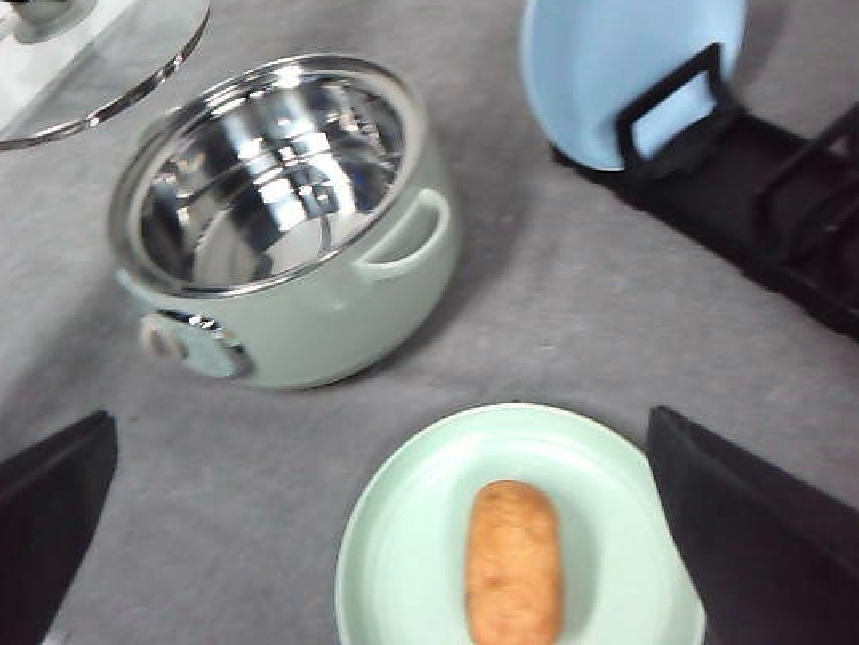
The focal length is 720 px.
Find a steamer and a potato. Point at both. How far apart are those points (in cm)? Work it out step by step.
Steamer: at (285, 220), depth ≈ 61.2 cm
Potato: at (512, 560), depth ≈ 37.3 cm
Gap in the image plane ≈ 23.9 cm
Depth gap = 61.2 - 37.3 = 23.9 cm
Total distance = √(gap in the image plane² + depth gap²) = √(23.9² + 23.9²) = 33.8 cm
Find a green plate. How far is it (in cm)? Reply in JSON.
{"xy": [400, 519], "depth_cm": 45.0}
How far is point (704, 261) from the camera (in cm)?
51.3
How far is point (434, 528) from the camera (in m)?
0.443
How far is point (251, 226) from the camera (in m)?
0.600
